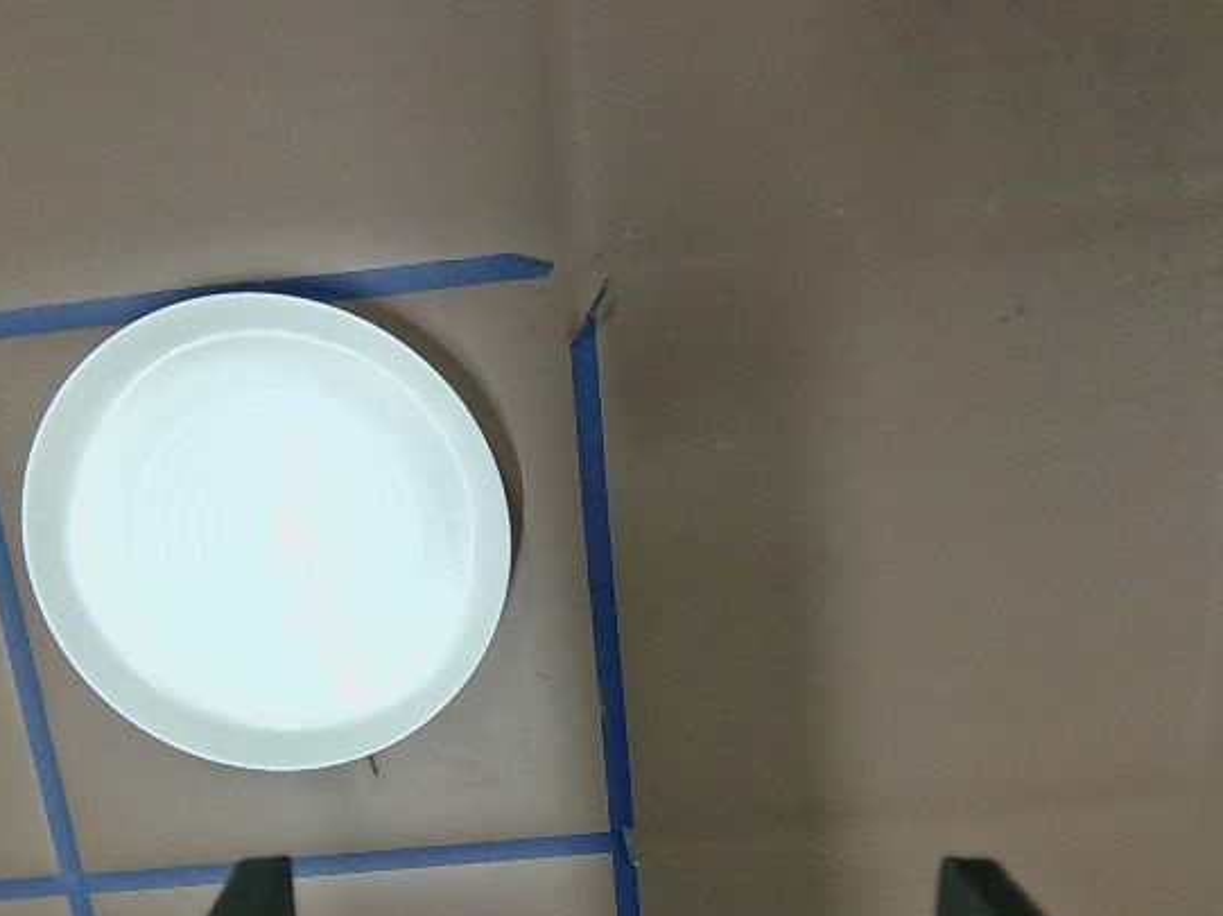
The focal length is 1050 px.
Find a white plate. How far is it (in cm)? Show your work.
Position in the image: (265, 519)
Opposite edges: (23, 531), (507, 531)
Apparent size = 507 - 23 = 484 px
True size ≈ 18.2 cm
Depth = focal length × true size / apparent size = 1050 × 18.2 / 484 = 39.5 cm
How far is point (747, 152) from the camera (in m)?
0.364
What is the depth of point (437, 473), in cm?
39.1
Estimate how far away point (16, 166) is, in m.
0.374
